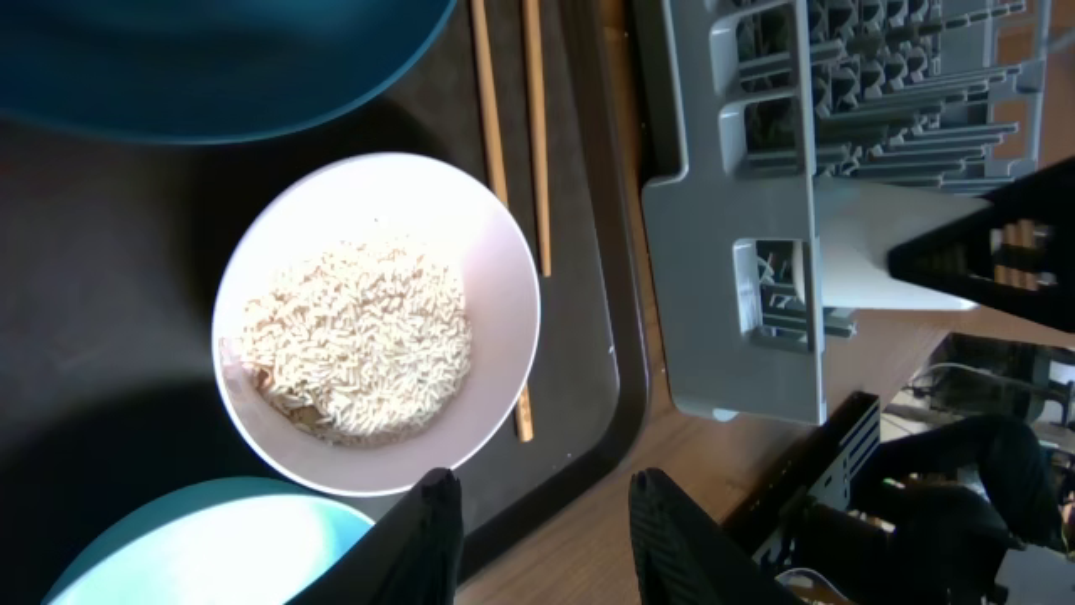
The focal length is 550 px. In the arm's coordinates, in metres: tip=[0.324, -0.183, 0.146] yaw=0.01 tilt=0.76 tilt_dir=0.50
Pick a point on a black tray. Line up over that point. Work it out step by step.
Black tray: at (125, 215)
Spot straight below the gripper: (298, 357)
Gap right in the image ≈ -0.047 m
Gap up in the image ≈ 0.050 m
Image right, in the arm's axes = (cos(yaw), sin(yaw)) = (cos(0.01), sin(0.01)) = (1.000, 0.010)
Image up, in the arm's axes = (-sin(yaw), cos(yaw)) = (-0.010, 1.000)
Move = gap right × image right + gap up × image up = -0.047 × (1.000, 0.010) + 0.050 × (-0.010, 1.000) = (-0.048, 0.050) m
New position = tip + move = (0.324, -0.183) + (-0.048, 0.050) = (0.276, -0.133) m
Distance to move = √((-0.048)² + 0.050²) = 0.069 m
Lined up to begin with (within 0.02 m)? 0.069 ≥ 0.02, so no
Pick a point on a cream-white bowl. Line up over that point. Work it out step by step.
Cream-white bowl: at (405, 194)
Spot straight below the gripper: (298, 357)
Gap right in the image ≈ 0.037 m
Gap up in the image ≈ 0.060 m
Image right, in the arm's axes = (cos(yaw), sin(yaw)) = (cos(0.01), sin(0.01)) = (1.000, 0.010)
Image up, in the arm's axes = (-sin(yaw), cos(yaw)) = (-0.010, 1.000)
Move = gap right × image right + gap up × image up = 0.037 × (1.000, 0.010) + 0.060 × (-0.010, 1.000) = (0.036, 0.060) m
New position = tip + move = (0.324, -0.183) + (0.036, 0.060) = (0.360, -0.123) m
Distance to move = √(0.036² + 0.060²) = 0.070 m
Lined up to begin with (within 0.02 m)? 0.070 ≥ 0.02, so no
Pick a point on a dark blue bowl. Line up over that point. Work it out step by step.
Dark blue bowl: at (136, 69)
Spot straight below the gripper: (298, 357)
Gap right in the image ≈ -0.042 m
Gap up in the image ≈ 0.094 m
Image right, in the arm's axes = (cos(yaw), sin(yaw)) = (cos(0.01), sin(0.01)) = (1.000, 0.010)
Image up, in the arm's axes = (-sin(yaw), cos(yaw)) = (-0.010, 1.000)
Move = gap right × image right + gap up × image up = -0.042 × (1.000, 0.010) + 0.094 × (-0.010, 1.000) = (-0.043, 0.094) m
New position = tip + move = (0.324, -0.183) + (-0.043, 0.094) = (0.281, -0.089) m
Distance to move = √((-0.043)² + 0.094²) = 0.103 m
Lined up to begin with (within 0.02 m)? 0.103 ≥ 0.02, so no
